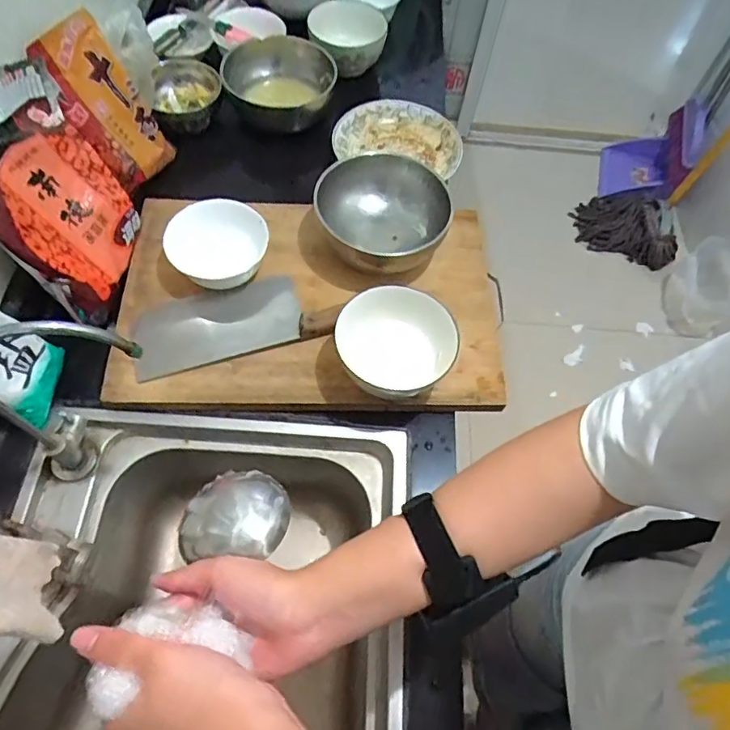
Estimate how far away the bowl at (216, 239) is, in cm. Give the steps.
Edges: (162, 243), (268, 243)
True size ≈ 13.3 cm
Size in pixels = 268 − 162 = 106 px
Focal length ≈ 530 px
Depth = focal length × true size / size in pixels = 530 × 13.3 / 106 = 66.5 cm
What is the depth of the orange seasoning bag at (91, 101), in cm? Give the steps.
Edges: (52, 27), (150, 178)
True size ≈ 23.7 cm
Size in pixels = √((150 − 52)² + (178 − 27)²) = 180 px
Depth = focal length × true size / size in pixels = 530 × 23.7 / 180 = 69.8 cm
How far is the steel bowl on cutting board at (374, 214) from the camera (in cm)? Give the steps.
Edges: (314, 211), (453, 211)
True size ≈ 17.9 cm
Size in pixels = 453 − 314 = 139 px
Depth = focal length × true size / size in pixels = 530 × 17.9 / 139 = 68.3 cm
